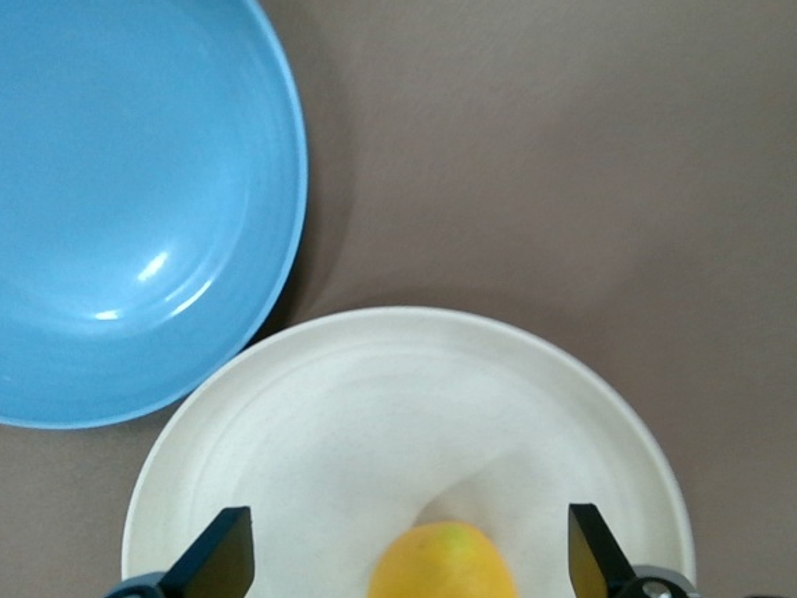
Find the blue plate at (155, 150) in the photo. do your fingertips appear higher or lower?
In the photo, the fingertips appear lower than the blue plate at (155, 150).
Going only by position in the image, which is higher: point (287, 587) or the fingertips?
In the image, the fingertips appear higher than point (287, 587).
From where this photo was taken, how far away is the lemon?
Seen from the camera, the lemon lies at a depth of 202 mm.
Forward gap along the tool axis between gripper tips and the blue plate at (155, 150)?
Projected onto the approach axis, the distance from the fingertips to the blue plate comes to 63 mm.
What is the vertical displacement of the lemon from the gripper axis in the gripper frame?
In gripper coordinates, the vertical delta from the gripper's pointing axis to the lemon is 46 mm down.
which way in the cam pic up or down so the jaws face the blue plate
To line up on the blue plate, the camera view shows the gripper should go up.
